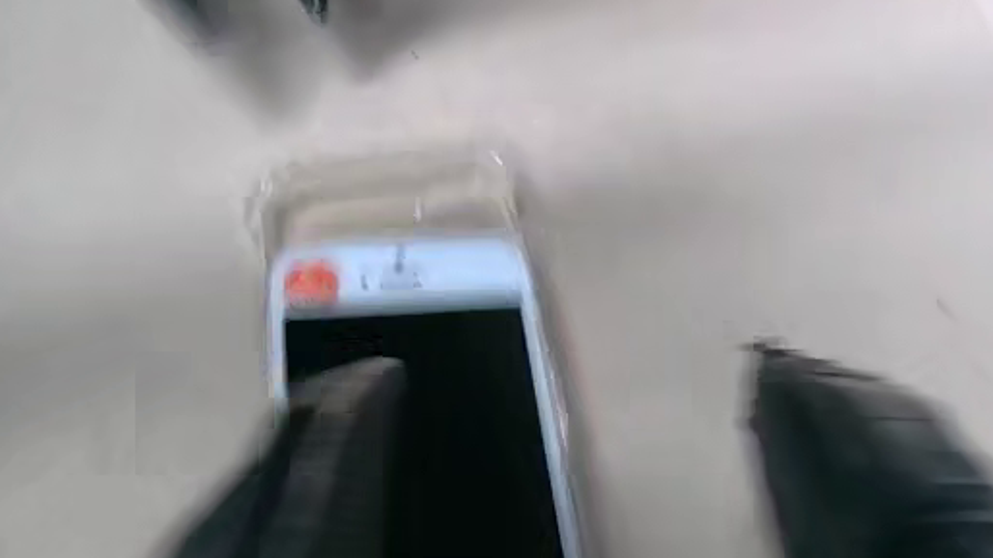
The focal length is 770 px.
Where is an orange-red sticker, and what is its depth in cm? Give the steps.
Pixel: (310, 282)
Opposite edges: (284, 281), (339, 281)
Apparent size = 339 − 284 = 55 px
Actual size ≈ 1.2 cm
Distance from the camera = focal length × actual size ÷ apparent size = 770 × 1.2 ÷ 55 = 16.8 cm
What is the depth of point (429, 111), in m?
0.190
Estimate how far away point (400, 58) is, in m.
0.194
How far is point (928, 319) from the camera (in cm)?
18.4
